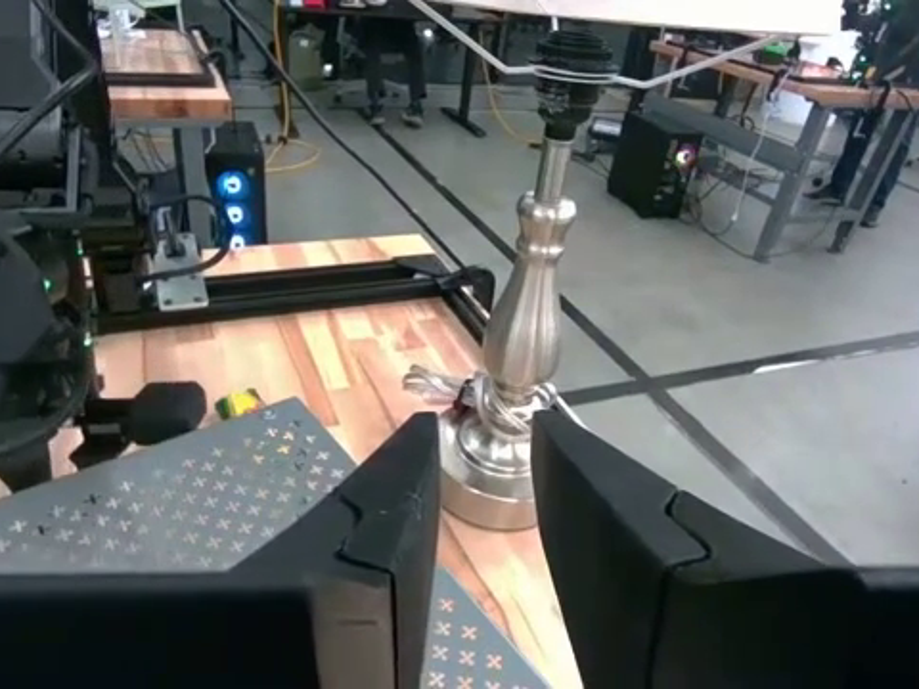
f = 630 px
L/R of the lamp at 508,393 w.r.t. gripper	right
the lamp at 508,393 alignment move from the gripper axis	right by 4.2 cm; down by 14.9 cm
